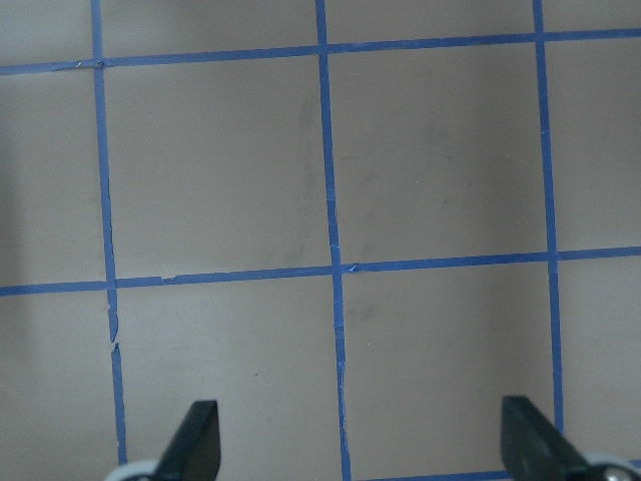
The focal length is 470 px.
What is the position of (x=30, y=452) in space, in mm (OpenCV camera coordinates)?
(-318, 229, 503)

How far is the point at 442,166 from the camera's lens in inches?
19.78

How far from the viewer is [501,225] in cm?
50.5

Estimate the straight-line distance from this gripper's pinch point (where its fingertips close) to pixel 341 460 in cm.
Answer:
39.1

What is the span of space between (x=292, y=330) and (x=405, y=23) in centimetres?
35.2

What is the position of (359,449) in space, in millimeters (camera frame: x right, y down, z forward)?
(41, 226, 508)

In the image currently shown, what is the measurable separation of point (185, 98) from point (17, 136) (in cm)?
18.5

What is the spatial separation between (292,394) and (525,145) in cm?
36.9

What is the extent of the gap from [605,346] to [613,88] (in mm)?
281

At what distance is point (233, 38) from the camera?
49.7 centimetres

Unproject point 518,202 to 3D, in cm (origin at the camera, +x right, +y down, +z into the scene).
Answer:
(21.3, -4.3, 50.4)

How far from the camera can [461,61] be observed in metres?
0.500

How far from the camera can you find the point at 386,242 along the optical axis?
504mm

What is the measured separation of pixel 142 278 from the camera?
19.72 inches

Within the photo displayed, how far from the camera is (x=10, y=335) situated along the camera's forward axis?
50.0 centimetres

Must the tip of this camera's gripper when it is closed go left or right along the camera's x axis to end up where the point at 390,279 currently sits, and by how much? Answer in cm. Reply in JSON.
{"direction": "right", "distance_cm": 6.2}

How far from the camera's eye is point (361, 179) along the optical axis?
19.76 inches

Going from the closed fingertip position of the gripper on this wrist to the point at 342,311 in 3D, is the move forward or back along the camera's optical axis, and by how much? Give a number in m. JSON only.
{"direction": "forward", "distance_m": 0.344}

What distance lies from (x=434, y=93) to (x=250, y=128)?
0.659ft

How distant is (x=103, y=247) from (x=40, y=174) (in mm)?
103

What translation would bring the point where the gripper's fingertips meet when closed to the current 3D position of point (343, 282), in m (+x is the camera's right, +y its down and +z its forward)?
(0.011, -0.015, 0.343)

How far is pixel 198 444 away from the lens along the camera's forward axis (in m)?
0.123
